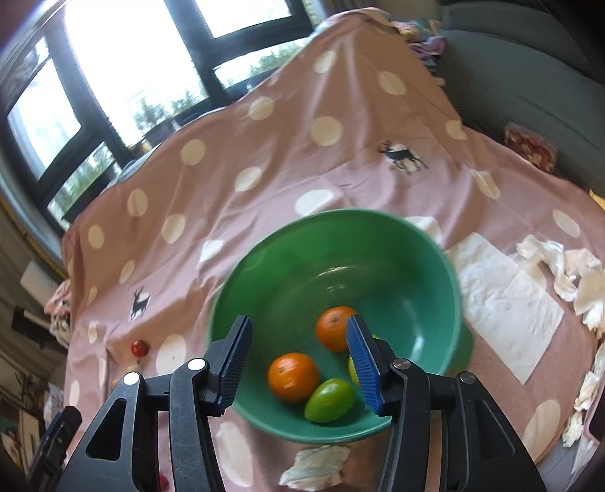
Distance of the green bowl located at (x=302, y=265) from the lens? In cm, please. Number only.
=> 26.7
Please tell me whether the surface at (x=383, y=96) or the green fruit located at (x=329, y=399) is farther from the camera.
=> surface at (x=383, y=96)
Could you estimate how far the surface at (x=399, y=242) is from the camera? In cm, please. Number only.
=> 20.2
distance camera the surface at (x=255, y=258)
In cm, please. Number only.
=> 23.9
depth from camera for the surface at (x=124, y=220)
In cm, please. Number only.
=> 48.4
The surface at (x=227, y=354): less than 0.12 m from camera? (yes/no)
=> yes
